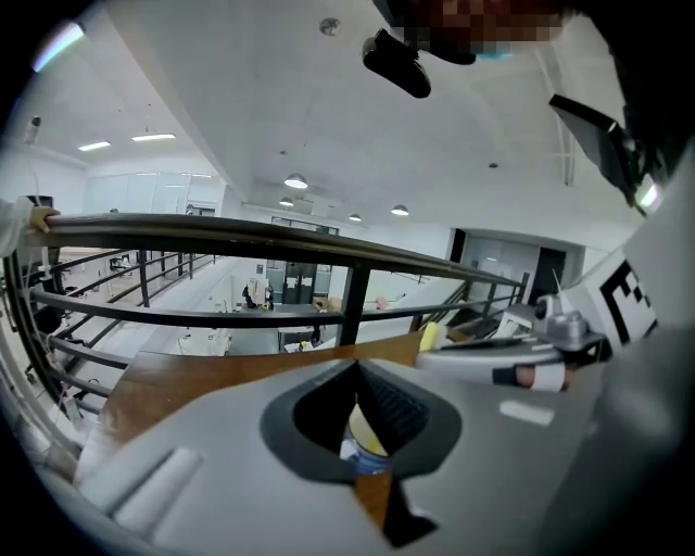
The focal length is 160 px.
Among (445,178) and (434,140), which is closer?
(434,140)

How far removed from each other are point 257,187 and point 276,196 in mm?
776

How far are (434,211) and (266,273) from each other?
7.068 m

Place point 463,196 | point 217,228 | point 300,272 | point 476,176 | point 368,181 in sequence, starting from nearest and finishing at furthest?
point 217,228
point 476,176
point 463,196
point 368,181
point 300,272

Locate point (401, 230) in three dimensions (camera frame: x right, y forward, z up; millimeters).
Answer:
(1951, 5963, 1812)

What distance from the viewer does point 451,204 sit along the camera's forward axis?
4206 millimetres

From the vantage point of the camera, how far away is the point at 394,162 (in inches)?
145.79

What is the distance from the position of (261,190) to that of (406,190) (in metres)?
5.342

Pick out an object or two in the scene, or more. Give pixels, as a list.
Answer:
- cup wall [366, 437]

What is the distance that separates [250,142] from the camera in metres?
2.958

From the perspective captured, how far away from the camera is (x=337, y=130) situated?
2752 mm

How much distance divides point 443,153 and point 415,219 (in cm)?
251.6

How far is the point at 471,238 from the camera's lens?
16.297 ft

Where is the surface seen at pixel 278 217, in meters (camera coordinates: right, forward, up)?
(-2.917, 6.190, 2.483)

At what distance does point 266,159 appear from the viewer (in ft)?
12.371

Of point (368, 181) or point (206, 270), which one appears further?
point (368, 181)

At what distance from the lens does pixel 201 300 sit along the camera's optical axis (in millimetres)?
1947

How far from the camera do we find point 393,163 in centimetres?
377.1
